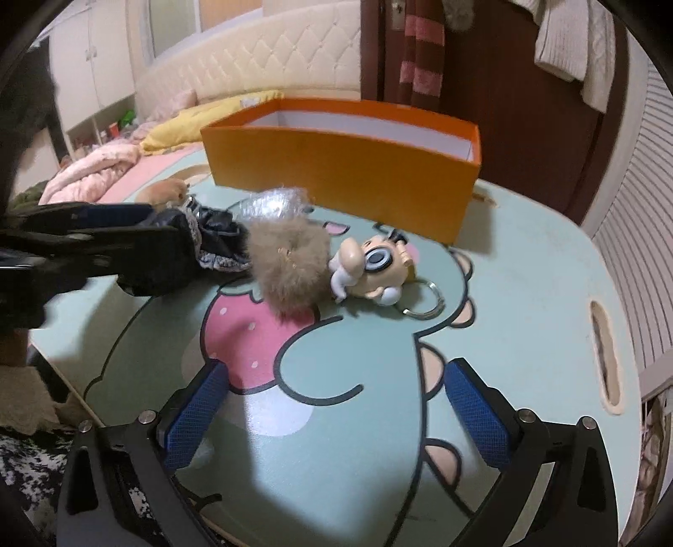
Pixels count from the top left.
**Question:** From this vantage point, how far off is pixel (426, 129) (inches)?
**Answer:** around 8.6 inches

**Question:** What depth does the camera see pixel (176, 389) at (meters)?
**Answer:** around 0.107 meters

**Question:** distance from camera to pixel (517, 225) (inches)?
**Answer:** around 7.8 inches

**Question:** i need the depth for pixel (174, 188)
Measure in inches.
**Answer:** around 7.7 inches

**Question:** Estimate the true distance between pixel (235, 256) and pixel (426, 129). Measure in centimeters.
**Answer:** around 22.0 centimeters

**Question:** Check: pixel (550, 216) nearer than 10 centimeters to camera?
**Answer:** no

